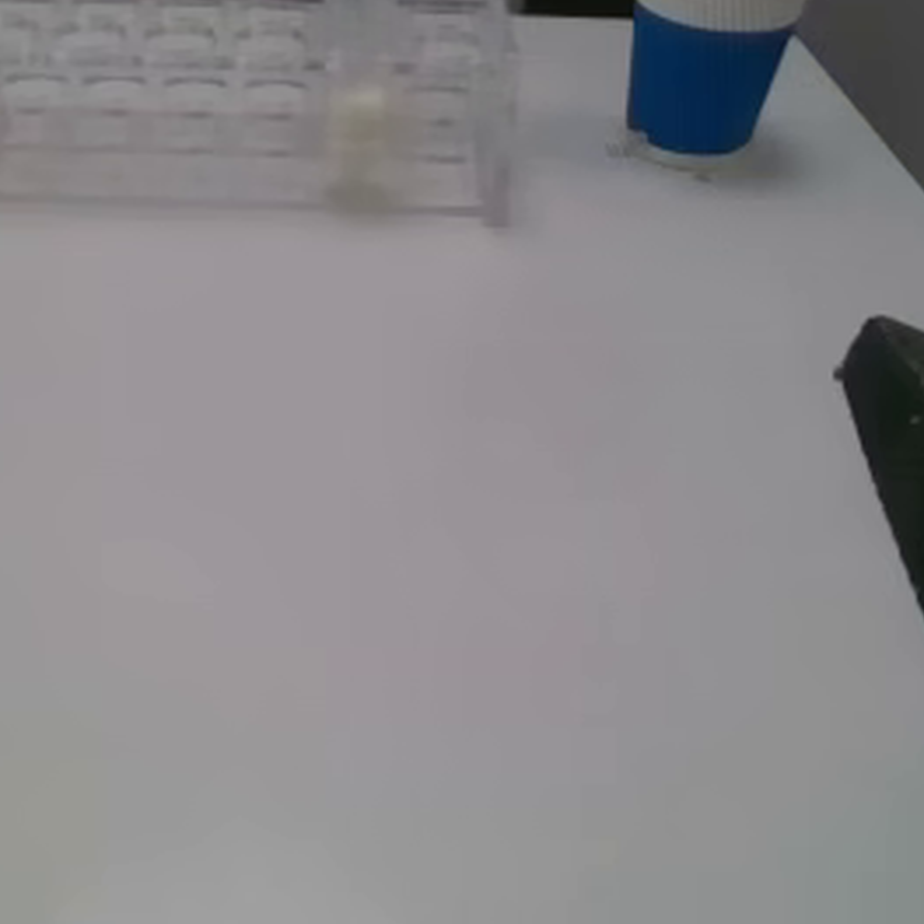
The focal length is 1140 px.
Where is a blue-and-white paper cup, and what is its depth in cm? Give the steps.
Position in the image: (719, 19)
Edges: (635, 42), (782, 52)
Span in pixels = √((782 - 635)² + (52 - 42)²) = 147 px
Real span ≈ 6.3 cm
Distance from the camera = focal length × real span / span in pixels = 1140 × 6.3 / 147 = 48.9 cm
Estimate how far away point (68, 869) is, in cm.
26.4
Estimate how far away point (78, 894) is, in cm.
25.9
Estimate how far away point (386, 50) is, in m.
0.47
